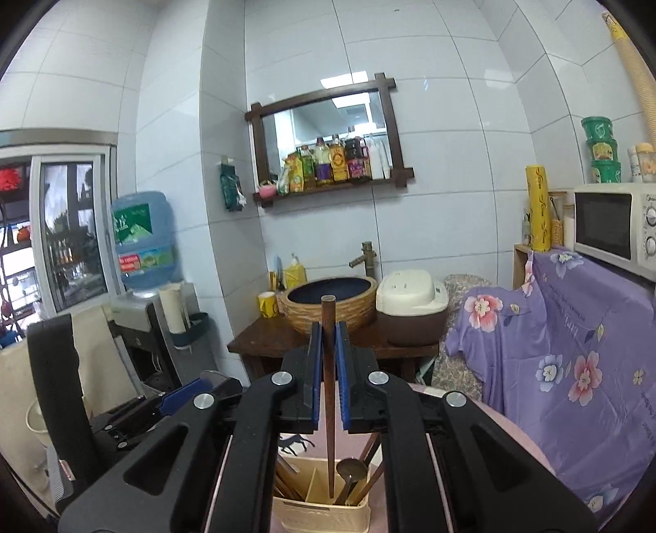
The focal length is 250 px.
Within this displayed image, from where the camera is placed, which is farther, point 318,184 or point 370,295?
point 318,184

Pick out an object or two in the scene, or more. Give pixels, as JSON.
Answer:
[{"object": "slim rigid chopstick", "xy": [329, 369]}]

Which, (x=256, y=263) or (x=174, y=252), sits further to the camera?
(x=256, y=263)

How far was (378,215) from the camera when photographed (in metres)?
1.123

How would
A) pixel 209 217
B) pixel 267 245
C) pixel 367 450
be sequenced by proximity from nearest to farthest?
pixel 367 450
pixel 209 217
pixel 267 245

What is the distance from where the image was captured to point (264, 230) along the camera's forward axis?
127.0 centimetres

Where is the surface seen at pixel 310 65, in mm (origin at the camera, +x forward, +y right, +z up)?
(1010, -89, 1038)

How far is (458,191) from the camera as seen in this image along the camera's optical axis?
3.294ft

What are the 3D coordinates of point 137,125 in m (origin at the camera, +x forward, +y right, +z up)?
(0.890, -1.006, 0.737)

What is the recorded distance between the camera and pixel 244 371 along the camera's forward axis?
3.308ft

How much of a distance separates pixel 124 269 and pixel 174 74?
3.075 feet

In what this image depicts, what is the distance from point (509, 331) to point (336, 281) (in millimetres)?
741

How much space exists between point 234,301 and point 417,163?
1.006 m

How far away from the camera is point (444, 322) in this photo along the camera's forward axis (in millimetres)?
701

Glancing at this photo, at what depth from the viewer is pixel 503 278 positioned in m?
1.027

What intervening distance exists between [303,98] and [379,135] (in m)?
0.409

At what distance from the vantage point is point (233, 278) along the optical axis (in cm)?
102.1

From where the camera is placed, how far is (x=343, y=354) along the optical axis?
9.2 centimetres
